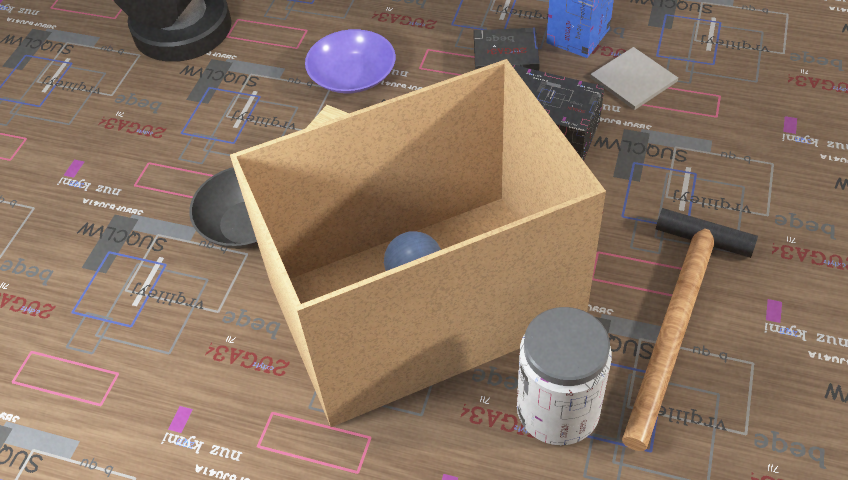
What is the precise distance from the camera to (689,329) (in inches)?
40.31

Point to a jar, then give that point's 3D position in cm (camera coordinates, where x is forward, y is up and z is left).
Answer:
(562, 375), at (84.6, -12.1, -12.4)

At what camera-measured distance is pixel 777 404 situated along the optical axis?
965 millimetres

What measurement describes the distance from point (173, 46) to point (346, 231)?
1.430ft

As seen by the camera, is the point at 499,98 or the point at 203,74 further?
the point at 203,74

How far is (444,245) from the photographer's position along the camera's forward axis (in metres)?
1.11

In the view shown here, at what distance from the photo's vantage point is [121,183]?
3.927 feet

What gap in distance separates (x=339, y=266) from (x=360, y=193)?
10.9 centimetres

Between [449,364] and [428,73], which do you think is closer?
[449,364]

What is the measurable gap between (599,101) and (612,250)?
0.643ft

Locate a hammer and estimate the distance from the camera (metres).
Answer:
(679, 313), 1.007 metres

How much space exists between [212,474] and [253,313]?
0.19 metres

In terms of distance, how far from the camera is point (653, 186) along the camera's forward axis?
1.15 metres

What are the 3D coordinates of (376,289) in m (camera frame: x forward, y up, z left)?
(0.826, -0.043, 0.042)

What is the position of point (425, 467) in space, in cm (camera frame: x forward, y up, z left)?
(94.3, -22.7, -0.2)

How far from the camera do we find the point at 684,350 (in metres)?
1.01

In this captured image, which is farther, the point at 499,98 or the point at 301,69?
the point at 301,69

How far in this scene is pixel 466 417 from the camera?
0.97 m

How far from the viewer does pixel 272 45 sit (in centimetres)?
134.3
